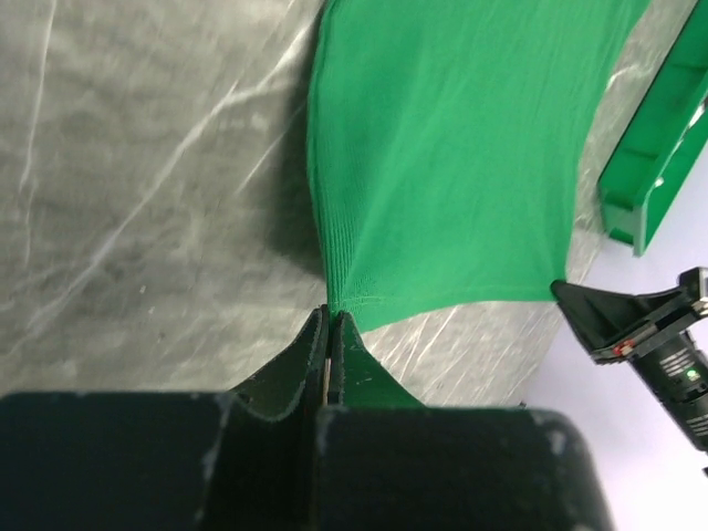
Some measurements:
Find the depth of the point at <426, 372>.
0.406 meters.

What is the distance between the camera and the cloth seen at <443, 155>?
0.268 meters.

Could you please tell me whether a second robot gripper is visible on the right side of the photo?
Yes, a second black gripper is visible on the right side.

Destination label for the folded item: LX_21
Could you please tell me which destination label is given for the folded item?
The label is LX_21.

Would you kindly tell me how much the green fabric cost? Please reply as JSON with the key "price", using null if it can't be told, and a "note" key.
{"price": null, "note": "The price can't be told from the photo."}

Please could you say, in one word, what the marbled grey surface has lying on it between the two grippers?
Fabric

